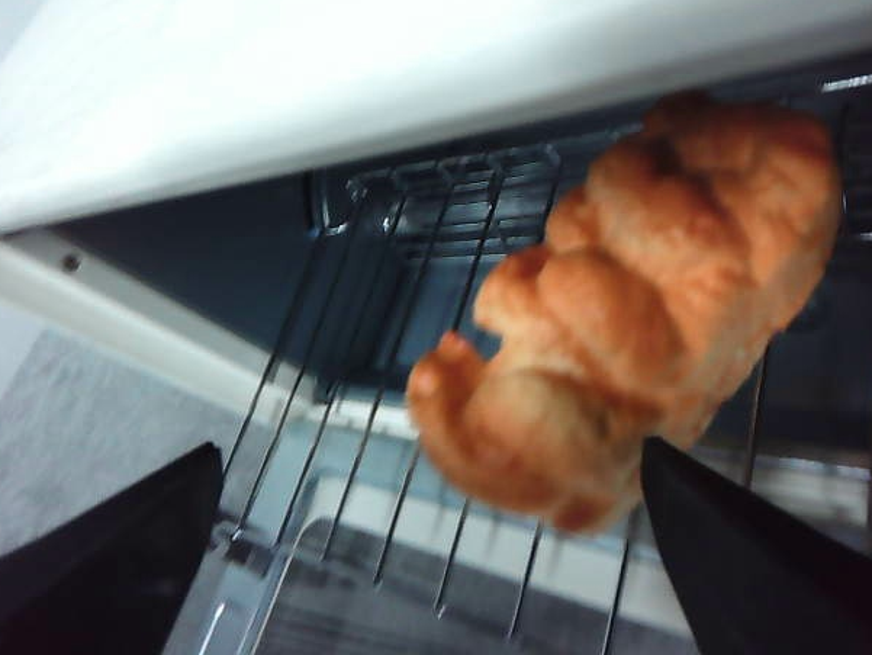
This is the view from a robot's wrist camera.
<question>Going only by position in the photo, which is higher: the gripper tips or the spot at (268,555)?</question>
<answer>the gripper tips</answer>
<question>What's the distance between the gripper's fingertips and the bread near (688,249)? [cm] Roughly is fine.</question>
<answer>6</answer>
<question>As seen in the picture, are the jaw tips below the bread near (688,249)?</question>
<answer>yes</answer>
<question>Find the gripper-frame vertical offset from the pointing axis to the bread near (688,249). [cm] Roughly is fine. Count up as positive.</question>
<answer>4</answer>
